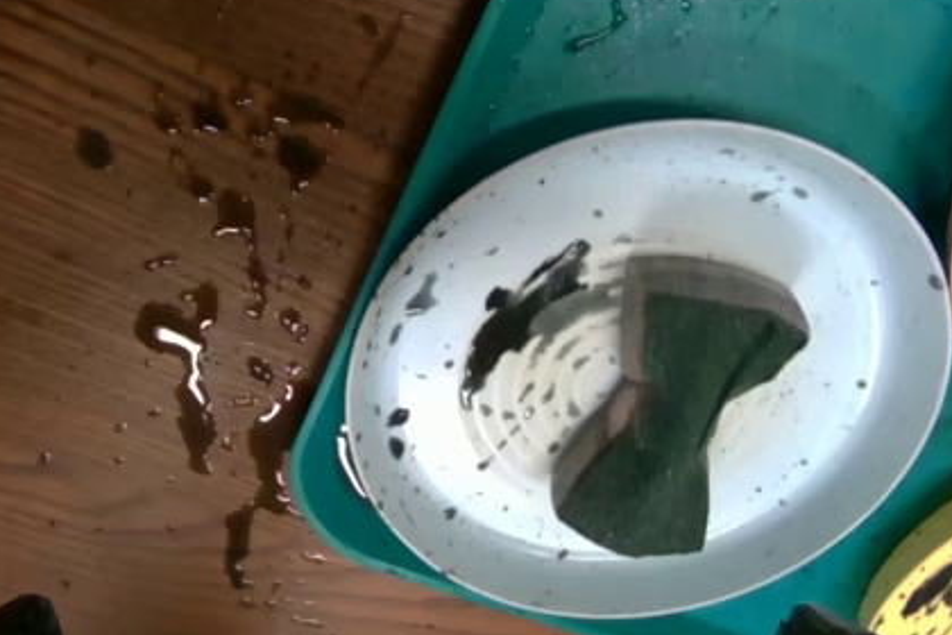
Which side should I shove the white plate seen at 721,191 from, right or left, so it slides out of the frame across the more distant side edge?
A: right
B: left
A: right
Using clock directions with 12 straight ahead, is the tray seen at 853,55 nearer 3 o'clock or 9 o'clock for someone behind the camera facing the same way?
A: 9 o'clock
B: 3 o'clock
B: 3 o'clock
